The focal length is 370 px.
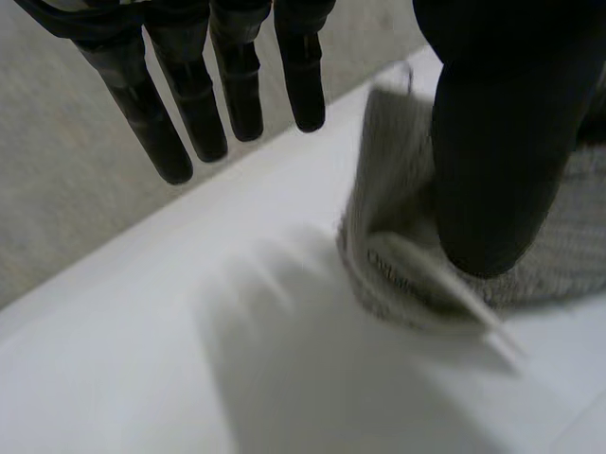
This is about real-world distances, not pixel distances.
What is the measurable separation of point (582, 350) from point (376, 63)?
0.564 metres

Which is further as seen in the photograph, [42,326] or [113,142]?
[113,142]

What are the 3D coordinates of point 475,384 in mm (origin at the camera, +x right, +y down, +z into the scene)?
(103, 93, 221)

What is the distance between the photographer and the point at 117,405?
311 mm

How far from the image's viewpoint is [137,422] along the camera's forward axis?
0.954ft

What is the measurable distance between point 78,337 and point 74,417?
0.344 feet

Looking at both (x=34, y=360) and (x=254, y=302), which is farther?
(x=34, y=360)

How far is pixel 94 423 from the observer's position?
305 mm

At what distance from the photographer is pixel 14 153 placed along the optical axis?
0.476m

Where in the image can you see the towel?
(393, 209)

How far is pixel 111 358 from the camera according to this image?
1.169ft

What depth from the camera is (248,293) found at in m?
0.348

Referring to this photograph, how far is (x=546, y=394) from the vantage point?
0.667 ft

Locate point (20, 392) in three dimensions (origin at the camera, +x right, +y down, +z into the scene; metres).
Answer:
(-0.283, 0.162, 0.367)

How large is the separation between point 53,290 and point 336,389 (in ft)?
1.414

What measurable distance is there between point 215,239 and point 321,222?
13.4 cm

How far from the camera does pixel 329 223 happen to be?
37.7 centimetres

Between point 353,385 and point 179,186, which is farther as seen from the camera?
point 179,186
